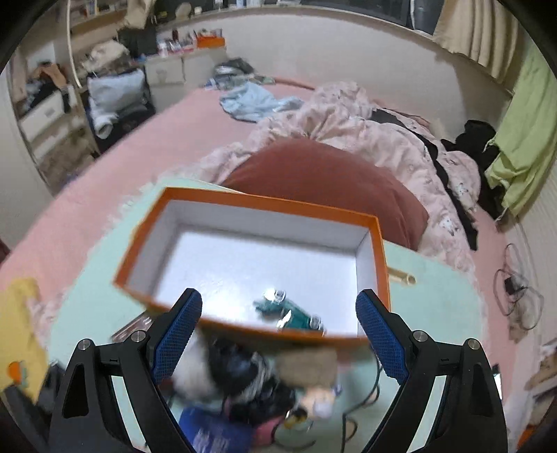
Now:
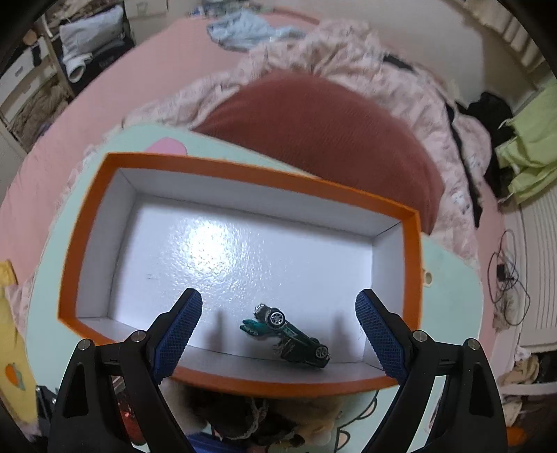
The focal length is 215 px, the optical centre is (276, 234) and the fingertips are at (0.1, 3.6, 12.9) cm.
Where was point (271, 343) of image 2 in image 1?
[277, 317]
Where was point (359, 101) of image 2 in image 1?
[341, 156]
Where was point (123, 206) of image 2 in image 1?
[167, 233]
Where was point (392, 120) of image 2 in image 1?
[371, 166]
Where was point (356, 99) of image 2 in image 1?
[339, 154]
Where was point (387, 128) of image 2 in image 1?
[364, 171]
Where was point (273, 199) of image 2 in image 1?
[277, 223]
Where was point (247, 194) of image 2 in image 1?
[259, 221]
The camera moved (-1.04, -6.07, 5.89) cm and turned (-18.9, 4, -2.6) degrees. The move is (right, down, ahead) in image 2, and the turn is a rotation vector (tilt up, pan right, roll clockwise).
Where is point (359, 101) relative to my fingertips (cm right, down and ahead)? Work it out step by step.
In image 1: (341, 156)
Lens distortion: too large to triangulate
Depth ≈ 21.3 cm
Right of the camera ≈ 10.1 cm
Down from the camera ≈ -16.3 cm
Offset = (right, down, depth) - fingertips = (10.1, -16.3, 21.3) - (0.1, 3.6, 12.9) = (10.0, -19.9, 8.4) cm
Between the fingers? no
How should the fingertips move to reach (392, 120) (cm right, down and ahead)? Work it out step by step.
In image 1: (371, 166)
Lens distortion: too large to triangulate
Depth ≈ 21.4 cm
Right of the camera ≈ 14.7 cm
Down from the camera ≈ -14.3 cm
Offset = (right, down, depth) - fingertips = (14.7, -14.3, 21.4) - (0.1, 3.6, 12.9) = (14.6, -17.9, 8.5) cm
Between the fingers? no
